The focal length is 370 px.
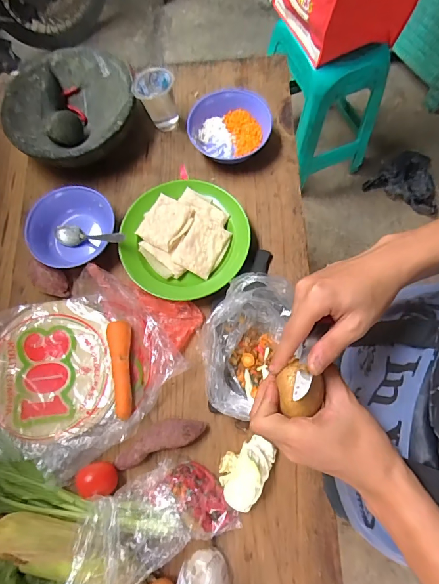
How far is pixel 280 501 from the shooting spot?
520mm

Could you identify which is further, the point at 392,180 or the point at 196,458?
the point at 392,180

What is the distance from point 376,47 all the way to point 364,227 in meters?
0.715

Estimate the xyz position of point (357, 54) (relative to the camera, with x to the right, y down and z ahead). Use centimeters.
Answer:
(45.2, -77.8, 123.4)

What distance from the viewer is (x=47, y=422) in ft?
1.875

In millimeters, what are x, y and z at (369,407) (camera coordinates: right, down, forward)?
(158, 122, 384)

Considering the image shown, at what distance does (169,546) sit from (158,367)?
9.29 inches

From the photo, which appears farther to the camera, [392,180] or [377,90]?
[392,180]

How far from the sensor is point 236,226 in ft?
2.112

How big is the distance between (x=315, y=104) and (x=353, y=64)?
0.167 m

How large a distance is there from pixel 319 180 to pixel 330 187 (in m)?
0.070

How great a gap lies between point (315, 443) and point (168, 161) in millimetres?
610

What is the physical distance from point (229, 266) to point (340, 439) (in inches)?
14.49

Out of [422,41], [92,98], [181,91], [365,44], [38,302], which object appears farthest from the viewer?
[422,41]

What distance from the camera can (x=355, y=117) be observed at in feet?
5.817

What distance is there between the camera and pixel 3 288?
683mm

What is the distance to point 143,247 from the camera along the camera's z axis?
648mm

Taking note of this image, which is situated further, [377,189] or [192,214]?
[377,189]

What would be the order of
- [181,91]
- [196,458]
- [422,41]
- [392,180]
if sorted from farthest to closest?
[422,41] > [392,180] > [181,91] > [196,458]

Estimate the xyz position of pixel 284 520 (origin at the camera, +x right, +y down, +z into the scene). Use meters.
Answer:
(0.093, 0.330, 0.519)

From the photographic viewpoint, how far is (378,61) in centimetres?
120.7

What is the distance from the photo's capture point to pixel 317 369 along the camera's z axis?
31.0cm

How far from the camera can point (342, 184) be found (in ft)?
5.922
